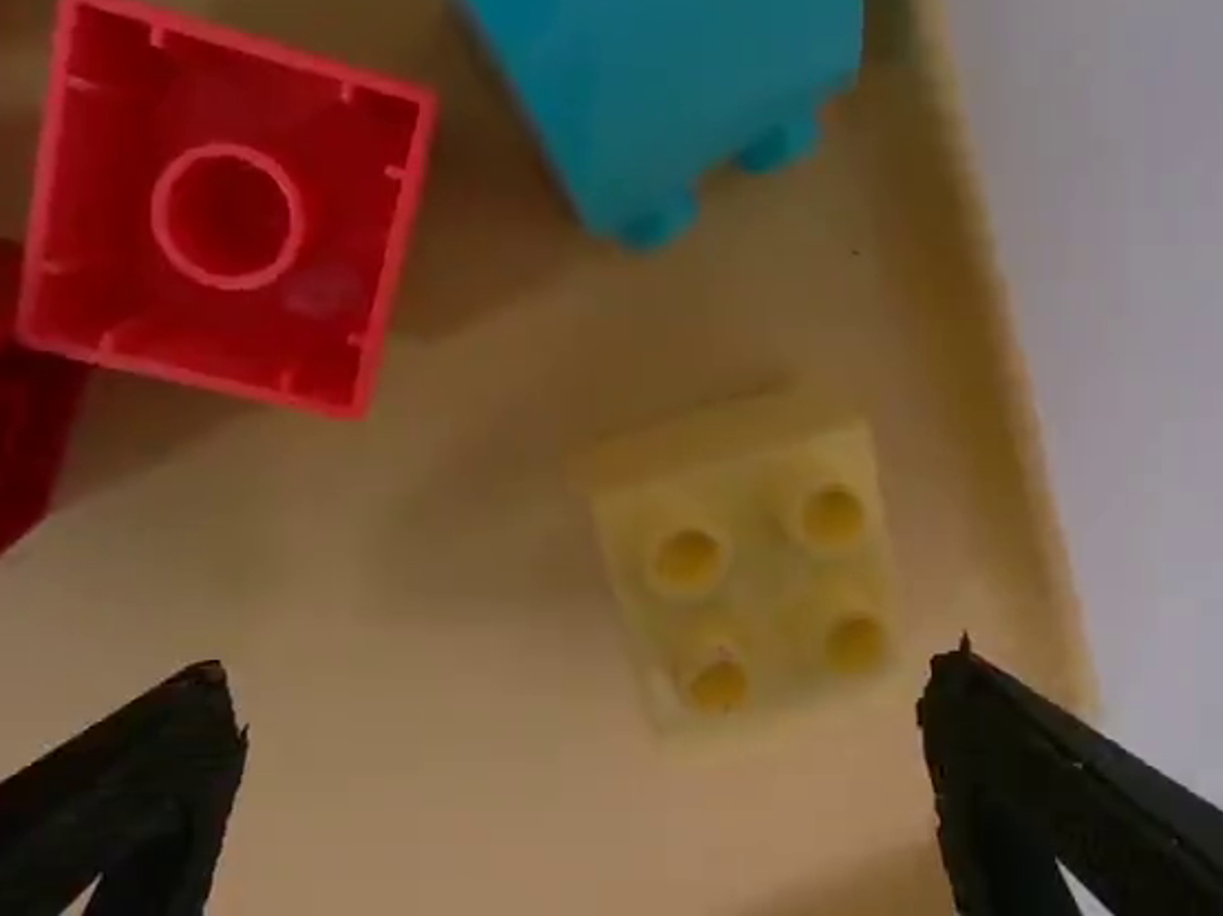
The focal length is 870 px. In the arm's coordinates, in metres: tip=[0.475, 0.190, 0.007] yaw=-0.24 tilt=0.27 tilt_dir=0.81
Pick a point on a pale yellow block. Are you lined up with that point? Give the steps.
Pale yellow block: pixel (751, 572)
Going straight down, the gripper lands at: (560, 608)
Error right in the image ~ 0.020 m
Error up in the image ~ 0.013 m
Image right, in the arm's axes = (cos(yaw), sin(yaw)) = (cos(-0.24), sin(-0.24)) = (0.971, -0.238)
Image up, in the arm's axes = (-sin(yaw), cos(yaw)) = (0.238, 0.971)
Move = error right * image right + error up * image up = 0.020 * (0.971, -0.238) + 0.013 * (0.238, 0.971) = (0.023, 0.008) m
New position = tip + move = (0.475, 0.190) + (0.023, 0.008) = (0.498, 0.198) m
Length of the move = sqrt(0.023**2 + 0.008**2) = 0.024 m
Lined up (within 0.02 m)? 0.024 >= 0.02, so no
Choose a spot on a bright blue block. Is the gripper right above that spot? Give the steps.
Bright blue block: pixel (658, 25)
Going straight down, the gripper lands at: (560, 608)
Error right in the image ~ 0.007 m
Error up in the image ~ 0.070 m
Image right, in the arm's axes = (cos(yaw), sin(yaw)) = (cos(-0.24), sin(-0.24)) = (0.971, -0.238)
Image up, in the arm's axes = (-sin(yaw), cos(yaw)) = (0.238, 0.971)
Move = error right * image right + error up * image up = 0.007 * (0.971, -0.238) + 0.070 * (0.238, 0.971) = (0.023, 0.066) m
New position = tip + move = (0.475, 0.190) + (0.023, 0.066) = (0.498, 0.256) m
Length of the move = sqrt(0.023**2 + 0.066**2) = 0.070 m
Lined up (within 0.02 m)? 0.070 >= 0.02, so no
